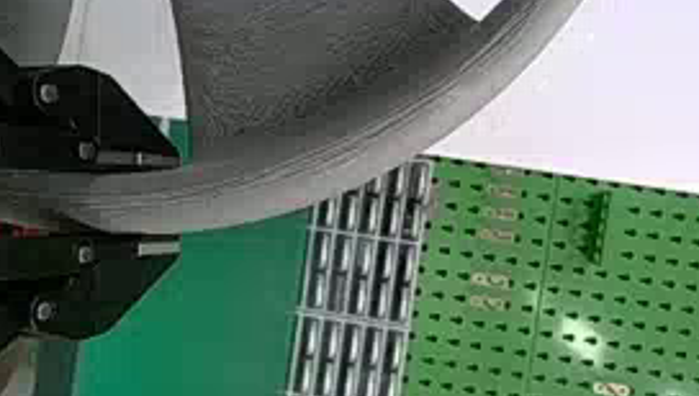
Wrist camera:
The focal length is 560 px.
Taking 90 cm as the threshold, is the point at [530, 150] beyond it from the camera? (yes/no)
no
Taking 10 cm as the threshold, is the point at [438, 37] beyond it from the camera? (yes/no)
yes
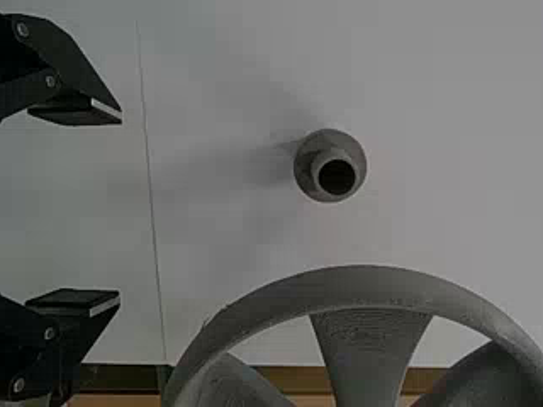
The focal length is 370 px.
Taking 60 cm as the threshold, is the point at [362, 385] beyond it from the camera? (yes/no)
no
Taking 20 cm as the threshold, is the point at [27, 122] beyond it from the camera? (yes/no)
yes
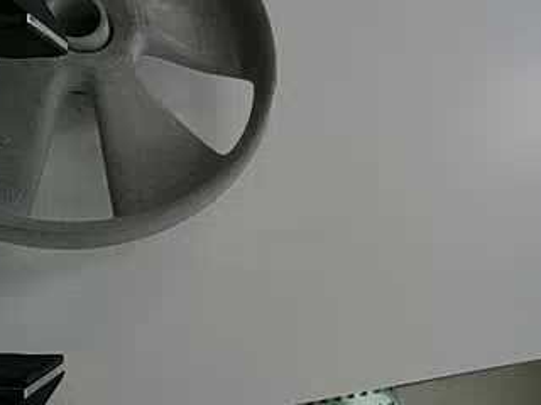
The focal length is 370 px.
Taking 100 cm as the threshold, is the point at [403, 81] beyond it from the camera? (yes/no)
no
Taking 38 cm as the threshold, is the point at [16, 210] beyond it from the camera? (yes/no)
no
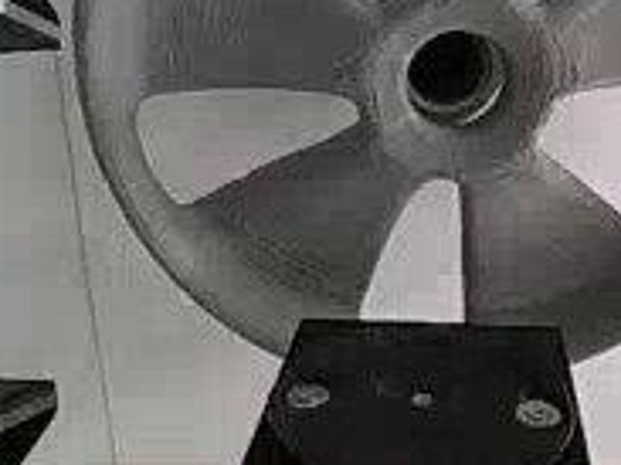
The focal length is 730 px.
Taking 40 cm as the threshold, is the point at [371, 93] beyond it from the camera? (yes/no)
no
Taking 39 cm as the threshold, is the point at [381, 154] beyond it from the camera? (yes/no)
no
